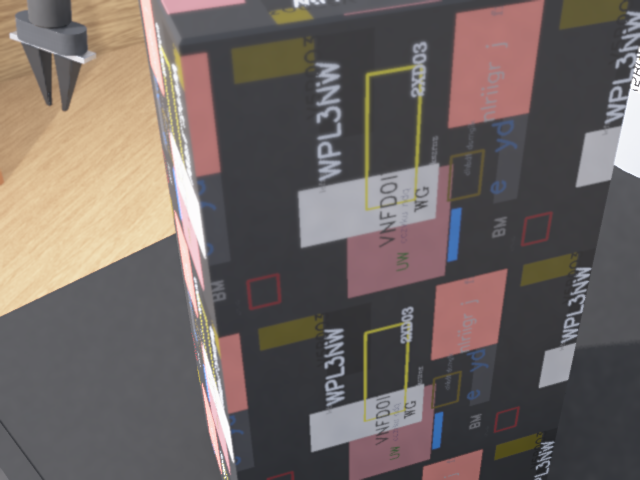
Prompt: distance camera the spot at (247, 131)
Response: 15.0 cm.

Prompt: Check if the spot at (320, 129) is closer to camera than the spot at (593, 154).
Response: Yes.

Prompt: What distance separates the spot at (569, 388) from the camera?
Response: 28.6 cm.

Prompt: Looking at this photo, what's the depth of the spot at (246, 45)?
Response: 14.1 cm.

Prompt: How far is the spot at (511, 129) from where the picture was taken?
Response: 16.9 cm.

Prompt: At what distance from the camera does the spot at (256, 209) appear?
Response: 16.0 cm.

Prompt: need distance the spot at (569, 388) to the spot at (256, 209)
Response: 16.9 cm.

